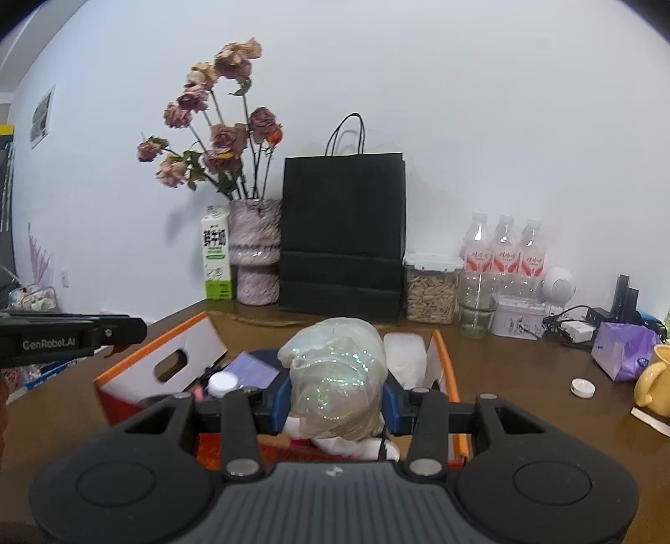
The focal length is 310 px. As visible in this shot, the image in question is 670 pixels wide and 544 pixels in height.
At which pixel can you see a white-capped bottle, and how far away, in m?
(223,383), 0.297 m

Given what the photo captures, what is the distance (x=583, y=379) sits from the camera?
36.6 cm

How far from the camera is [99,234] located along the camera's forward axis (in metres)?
1.005

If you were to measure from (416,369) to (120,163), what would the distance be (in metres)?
1.215

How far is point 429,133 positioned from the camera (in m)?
0.600

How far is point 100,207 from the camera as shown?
967mm

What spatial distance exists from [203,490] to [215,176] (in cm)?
74.6

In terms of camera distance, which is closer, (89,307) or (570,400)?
(570,400)

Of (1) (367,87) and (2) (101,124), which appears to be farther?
(2) (101,124)

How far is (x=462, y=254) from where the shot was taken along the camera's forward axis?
2.140ft

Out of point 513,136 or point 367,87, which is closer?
point 513,136

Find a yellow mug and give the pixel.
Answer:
(653, 384)

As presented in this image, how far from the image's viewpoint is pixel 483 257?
1.936 ft

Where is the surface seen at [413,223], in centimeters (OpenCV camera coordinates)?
(17.4, -17.7, 67.1)

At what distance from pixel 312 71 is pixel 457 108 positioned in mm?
365

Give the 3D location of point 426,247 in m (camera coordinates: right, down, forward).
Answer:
(0.205, -0.122, 0.676)

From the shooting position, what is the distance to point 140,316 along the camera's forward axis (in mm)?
1034

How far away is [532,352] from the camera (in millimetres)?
470

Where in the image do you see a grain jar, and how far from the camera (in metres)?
(431, 288), 0.588 metres

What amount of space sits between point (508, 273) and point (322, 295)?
0.399 meters
